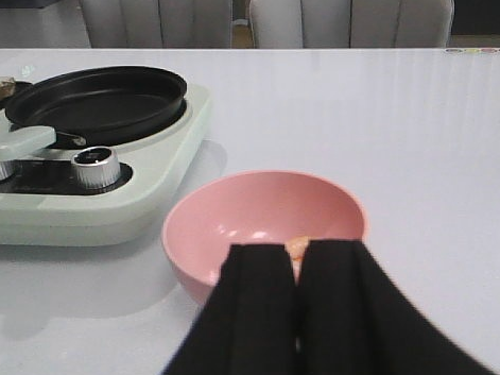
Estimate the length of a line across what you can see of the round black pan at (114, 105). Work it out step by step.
Actual size ≈ 15.6 cm
Edge pixels: (7, 116), (183, 98)
Apparent size = √((183 − 7)² + (116 − 98)²) = 177 px
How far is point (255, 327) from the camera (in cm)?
8.4
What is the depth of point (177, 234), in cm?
33.9
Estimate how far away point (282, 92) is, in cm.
71.3
